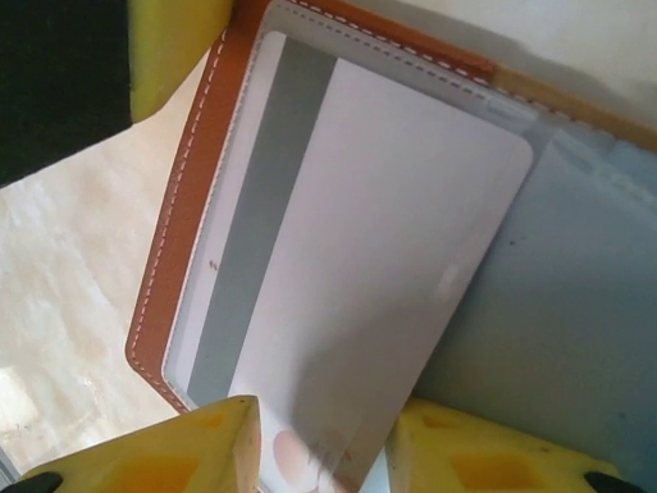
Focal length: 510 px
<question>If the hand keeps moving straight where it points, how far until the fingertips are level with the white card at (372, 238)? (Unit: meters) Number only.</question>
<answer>0.011</answer>
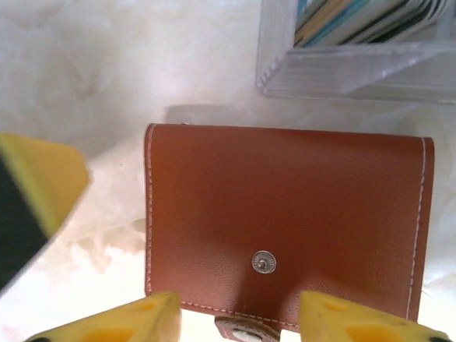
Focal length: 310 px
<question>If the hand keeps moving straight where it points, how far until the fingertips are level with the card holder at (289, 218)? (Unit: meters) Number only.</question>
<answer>0.024</answer>
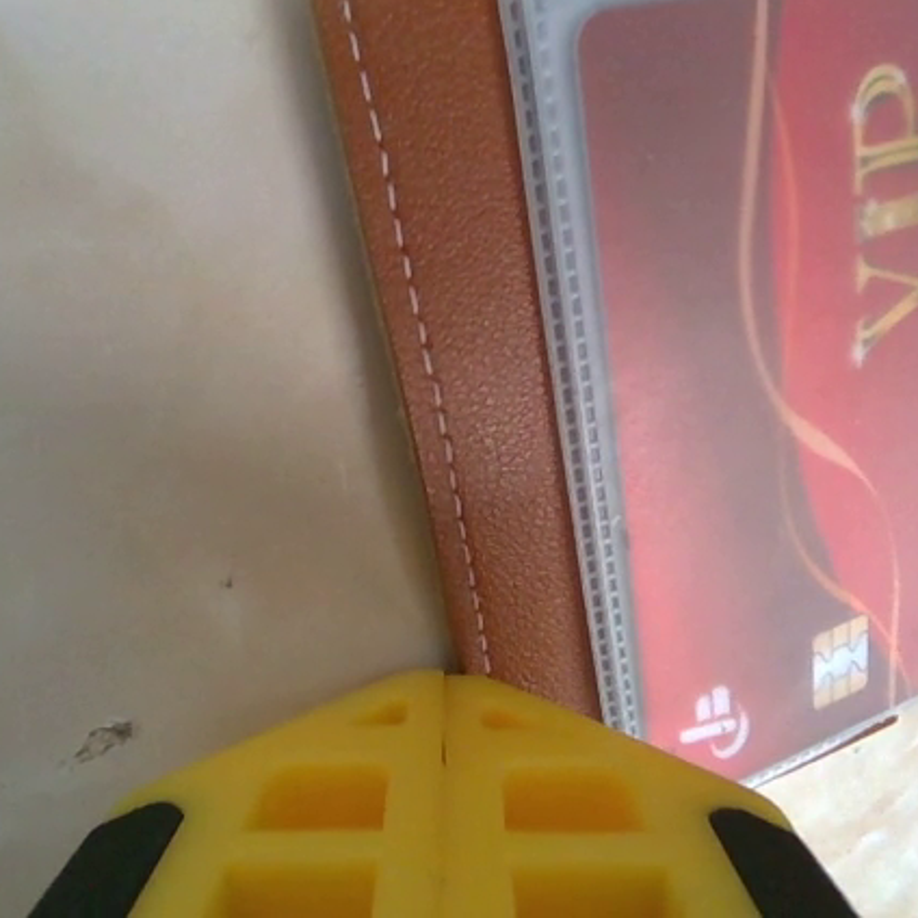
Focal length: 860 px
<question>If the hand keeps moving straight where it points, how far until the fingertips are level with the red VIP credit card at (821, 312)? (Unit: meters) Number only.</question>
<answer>0.012</answer>
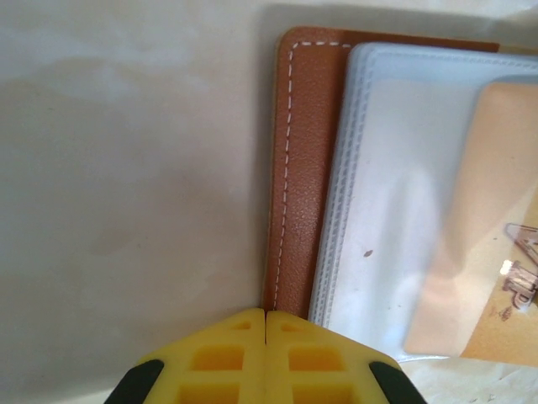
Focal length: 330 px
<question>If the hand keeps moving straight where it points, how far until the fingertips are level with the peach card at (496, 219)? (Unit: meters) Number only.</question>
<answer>0.017</answer>
